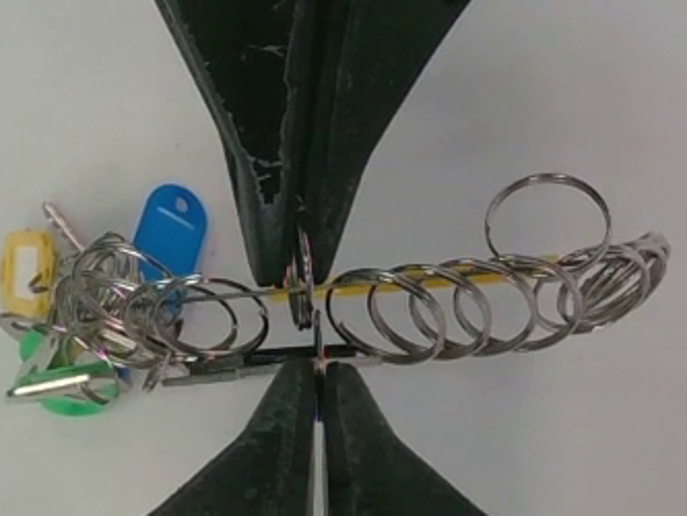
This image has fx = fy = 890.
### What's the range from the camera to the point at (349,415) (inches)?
Around 4.6 inches.

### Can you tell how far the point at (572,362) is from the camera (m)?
Roughly 0.366 meters from the viewpoint.

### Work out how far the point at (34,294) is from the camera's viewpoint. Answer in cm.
It's about 26.1 centimeters away.

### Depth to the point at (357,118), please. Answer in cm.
12.7 centimeters from the camera.

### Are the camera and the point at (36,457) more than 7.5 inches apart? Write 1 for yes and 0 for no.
1

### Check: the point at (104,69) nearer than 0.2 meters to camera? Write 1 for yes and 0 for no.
0

